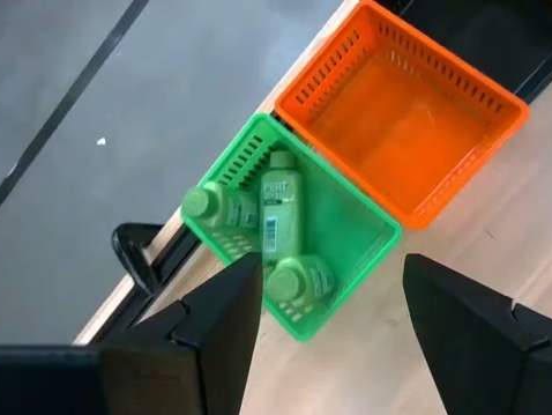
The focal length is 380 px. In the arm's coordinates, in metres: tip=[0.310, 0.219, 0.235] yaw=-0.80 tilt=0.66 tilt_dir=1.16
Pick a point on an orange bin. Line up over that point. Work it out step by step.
Orange bin: at (396, 110)
Where the gripper would land: (387, 297)
Offset right in the picture ≈ 0.019 m
Offset up in the picture ≈ 0.159 m
Picture right, in the arm's axes = (cos(yaw), sin(yaw)) = (cos(-0.80), sin(-0.80)) = (0.697, -0.717)
Picture up, in the arm's axes = (-sin(yaw), cos(yaw)) = (0.717, 0.697)
Move = offset right * picture right + offset up * picture up = 0.019 * (0.697, -0.717) + 0.159 * (0.717, 0.697) = (0.127, 0.097) m
New position = tip + move = (0.310, 0.219) + (0.127, 0.097) = (0.437, 0.316) m
Length of the move = sqrt(0.127^2 + 0.097^2) = 0.160 m
Lined up already (within 0.02 m)? 0.160 >= 0.02, so no
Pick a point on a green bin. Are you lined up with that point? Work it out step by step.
Green bin: at (352, 231)
Where the gripper would land: (387, 297)
Offset right in the picture ≈ -0.026 m
Offset up in the picture ≈ 0.055 m
Picture right, in the arm's axes = (cos(yaw), sin(yaw)) = (cos(-0.80), sin(-0.80)) = (0.697, -0.717)
Picture up, in the arm's axes = (-sin(yaw), cos(yaw)) = (0.717, 0.697)
Move = offset right * picture right + offset up * picture up = -0.026 * (0.697, -0.717) + 0.055 * (0.717, 0.697) = (0.021, 0.057) m
New position = tip + move = (0.310, 0.219) + (0.021, 0.057) = (0.331, 0.276) m
Length of the move = sqrt(0.021^2 + 0.057^2) = 0.061 m
Lined up (within 0.02 m)? 0.061 >= 0.02, so no
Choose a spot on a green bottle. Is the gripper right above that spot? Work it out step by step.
Green bottle: at (301, 282)
Where the gripper would land: (387, 297)
Offset right in the picture ≈ -0.048 m
Offset up in the picture ≈ 0.008 m
Picture right, in the arm's axes = (cos(yaw), sin(yaw)) = (cos(-0.80), sin(-0.80)) = (0.697, -0.717)
Picture up, in the arm's axes = (-sin(yaw), cos(yaw)) = (0.717, 0.697)
Move = offset right * picture right + offset up * picture up = -0.048 * (0.697, -0.717) + 0.008 * (0.717, 0.697) = (-0.028, 0.040) m
New position = tip + move = (0.310, 0.219) + (-0.028, 0.040) = (0.282, 0.259) m
Length of the move = sqrt((-0.028)^2 + 0.040^2) = 0.049 m
Lined up (within 0.02 m)? 0.049 >= 0.02, so no
